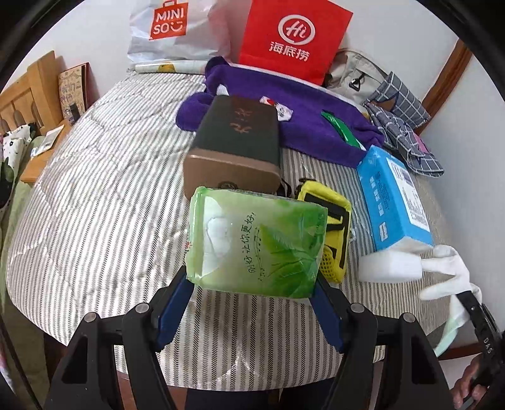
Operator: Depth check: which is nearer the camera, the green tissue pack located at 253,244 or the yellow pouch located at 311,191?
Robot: green tissue pack
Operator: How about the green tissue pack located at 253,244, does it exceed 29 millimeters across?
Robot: Yep.
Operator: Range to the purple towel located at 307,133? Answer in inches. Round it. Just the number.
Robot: 9
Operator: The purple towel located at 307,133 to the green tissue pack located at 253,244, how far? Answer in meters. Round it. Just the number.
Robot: 0.21
